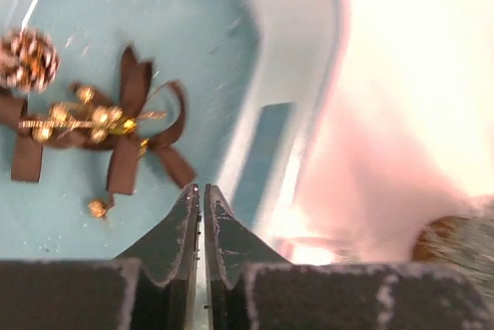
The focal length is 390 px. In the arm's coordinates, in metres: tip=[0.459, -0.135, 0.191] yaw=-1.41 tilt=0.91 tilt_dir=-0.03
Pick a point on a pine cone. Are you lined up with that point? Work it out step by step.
Pine cone: pixel (25, 62)
Spot straight below the gripper: (154, 168)
Offset right in the image ≈ -0.094 m
Offset up in the image ≈ 0.078 m
Image right, in the arm's axes = (cos(yaw), sin(yaw)) = (cos(-1.41), sin(-1.41)) = (0.160, -0.987)
Image up, in the arm's axes = (-sin(yaw), cos(yaw)) = (0.987, 0.160)
Move = offset right × image right + offset up × image up = -0.094 × (0.160, -0.987) + 0.078 × (0.987, 0.160) = (0.062, 0.105) m
Goal = tip + move = (0.459, -0.135) + (0.062, 0.105) = (0.521, -0.030) m
Distance to move = √(0.062² + 0.105²) = 0.122 m
Lined up (within 0.02 m)? 0.122 ≥ 0.02, so no
